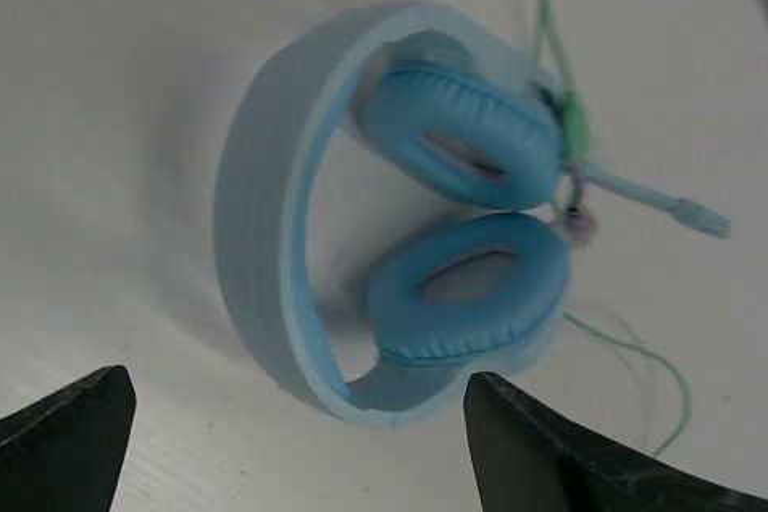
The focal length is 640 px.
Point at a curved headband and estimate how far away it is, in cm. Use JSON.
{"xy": [296, 99], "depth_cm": 21.6}
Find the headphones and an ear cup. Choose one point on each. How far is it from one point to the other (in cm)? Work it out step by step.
Headphones: at (462, 107), depth ~ 27.0 cm
Ear cup: at (418, 333), depth ~ 27.2 cm
Difference in the image plane ~ 9.8 cm
Depth difference = 27.2 - 27.0 = 0.2 cm
Distance = sqrt(difference in the image plane**2 + depth difference**2) = sqrt(9.8**2 + 0.2**2) = 9.8 cm
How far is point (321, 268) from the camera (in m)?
0.344
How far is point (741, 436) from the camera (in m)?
0.555
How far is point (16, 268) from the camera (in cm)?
28.0
